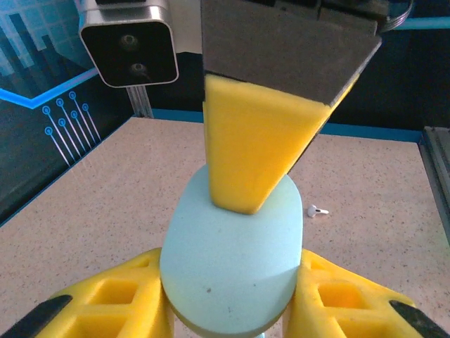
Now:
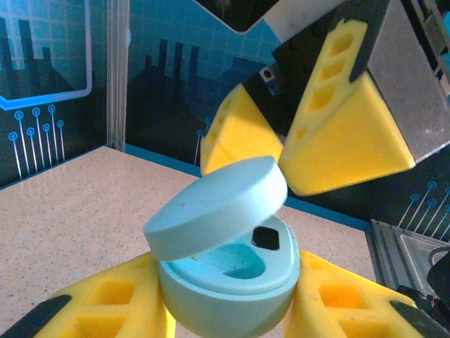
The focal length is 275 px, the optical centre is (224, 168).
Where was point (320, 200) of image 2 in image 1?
[360, 118]
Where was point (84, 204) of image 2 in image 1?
[126, 177]
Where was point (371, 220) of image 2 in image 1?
[425, 127]
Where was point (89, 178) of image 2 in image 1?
[126, 151]
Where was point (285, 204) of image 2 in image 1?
[323, 132]
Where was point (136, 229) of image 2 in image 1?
[177, 190]
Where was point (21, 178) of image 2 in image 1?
[69, 165]
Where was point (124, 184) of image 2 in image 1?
[158, 150]
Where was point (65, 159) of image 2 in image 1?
[101, 139]
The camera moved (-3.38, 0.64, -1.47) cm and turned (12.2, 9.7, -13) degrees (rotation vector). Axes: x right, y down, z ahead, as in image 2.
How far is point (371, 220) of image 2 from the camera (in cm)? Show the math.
Same point in image 1: (425, 127)
Lens distortion: small
With the camera's turn undone = (425, 127) rotated by (-12.2, -9.7, 13) degrees = (360, 224)
Shift in x = 360 − 371 = -11 px
Pixels from centre = 360 − 224 = 136 px
Depth = (focal length × move right − pixels from centre × move ahead) / shift = (275 × (-3.38) − 136 × (-1.47)) / (-11) = (-929.5 − (-199.92)) / (-11) = -729.58 / (-11) = 66.3 cm
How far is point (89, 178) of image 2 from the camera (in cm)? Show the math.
Same point in image 1: (126, 151)
Lens distortion: small
With the camera's turn undone = (126, 151) rotated by (-12.2, -9.7, 13) degrees = (70, 181)
Shift in x = 70 − 89 = -19 px
Pixels from centre = 70 − 224 = -154 px
Depth = (focal length × move right − pixels from centre × move ahead) / shift = (275 × (-3.38) − (-154) × (-1.47)) / (-19) = (-929.5 − 226.38) / (-19) = -1155.88 / (-19) = 60.8 cm
